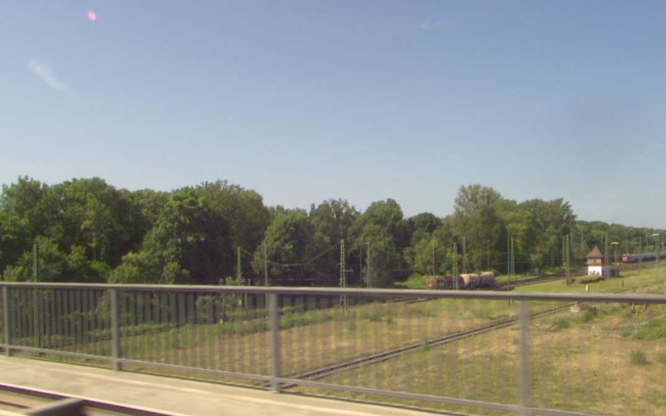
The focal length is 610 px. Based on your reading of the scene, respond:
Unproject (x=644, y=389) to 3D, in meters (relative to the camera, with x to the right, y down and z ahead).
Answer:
(20.91, 11.73, 40.17)

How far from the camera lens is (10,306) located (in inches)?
326

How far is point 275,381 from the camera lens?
47189 mm

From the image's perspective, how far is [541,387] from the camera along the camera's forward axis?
137ft

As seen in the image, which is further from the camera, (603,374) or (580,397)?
(603,374)

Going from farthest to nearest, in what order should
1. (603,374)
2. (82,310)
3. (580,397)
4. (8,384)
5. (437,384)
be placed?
(603,374) > (437,384) > (580,397) > (82,310) > (8,384)

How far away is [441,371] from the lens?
158 feet

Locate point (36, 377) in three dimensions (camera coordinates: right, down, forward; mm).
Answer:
(-3309, 1821, 6614)

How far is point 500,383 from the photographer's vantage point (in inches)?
1698

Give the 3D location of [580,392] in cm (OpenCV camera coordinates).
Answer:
(1667, 1198, 4027)

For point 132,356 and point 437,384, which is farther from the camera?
point 437,384

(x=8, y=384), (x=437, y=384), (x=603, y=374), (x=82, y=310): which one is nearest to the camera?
(x=8, y=384)

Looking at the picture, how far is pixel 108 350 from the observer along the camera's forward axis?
705 centimetres

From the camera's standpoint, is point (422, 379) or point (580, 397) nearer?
point (580, 397)

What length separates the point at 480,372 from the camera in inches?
1859

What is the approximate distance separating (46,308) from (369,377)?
40.2 metres

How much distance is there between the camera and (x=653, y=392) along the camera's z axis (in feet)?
129

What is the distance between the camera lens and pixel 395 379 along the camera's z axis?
146ft

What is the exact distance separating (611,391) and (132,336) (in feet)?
134

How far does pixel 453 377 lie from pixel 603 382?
417 inches

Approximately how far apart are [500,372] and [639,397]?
1129 cm

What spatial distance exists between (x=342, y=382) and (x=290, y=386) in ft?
13.6

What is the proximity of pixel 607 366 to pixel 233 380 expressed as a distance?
99.4 ft
